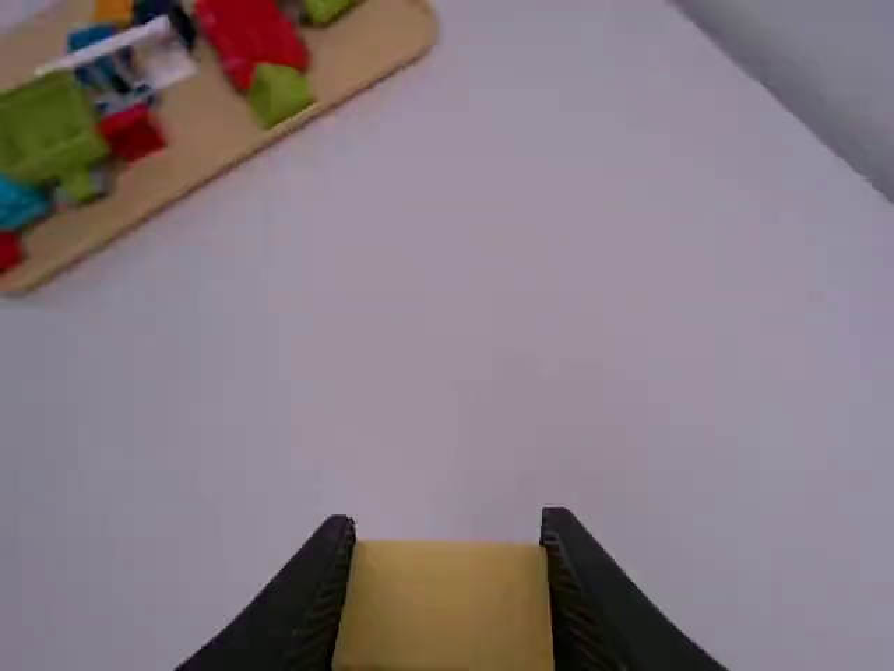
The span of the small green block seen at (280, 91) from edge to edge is 4.4 centimetres.
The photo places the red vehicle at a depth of 38.8 centimetres.
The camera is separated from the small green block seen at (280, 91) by 37.4 centimetres.
